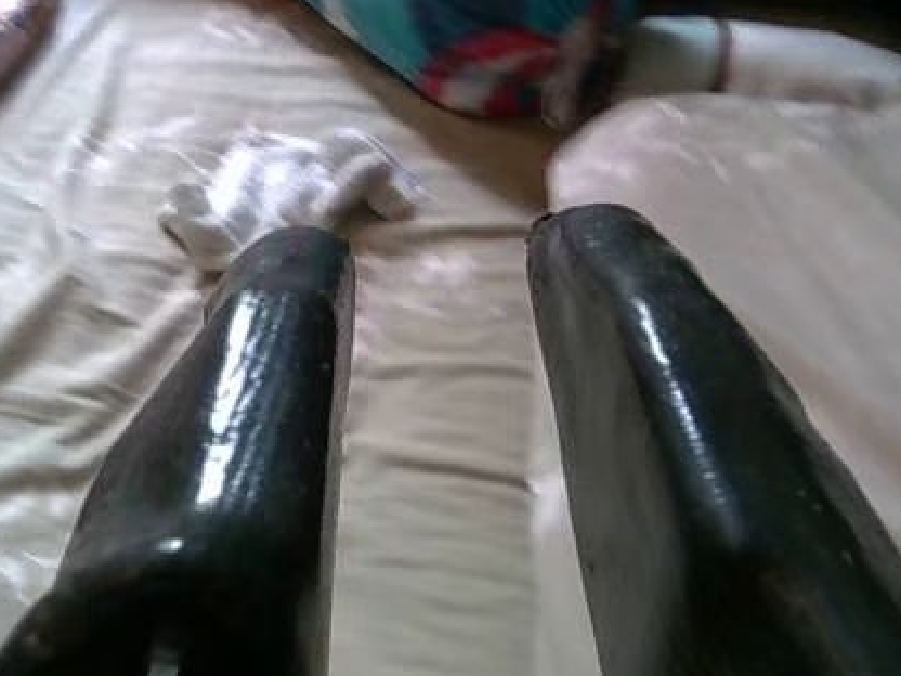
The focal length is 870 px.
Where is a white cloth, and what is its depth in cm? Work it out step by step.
Pixel: (282, 191)
Edges: (162, 222), (393, 156)
Apparent size = sqrt((393 - 162)^2 + (222 - 156)^2) = 240 px
True size: about 19.0 cm
Distance from the camera = focal length * true size / apparent size = 870 * 19.0 / 240 = 68.9 cm
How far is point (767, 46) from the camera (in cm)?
75.6
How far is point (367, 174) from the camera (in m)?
0.684
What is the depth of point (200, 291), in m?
0.636
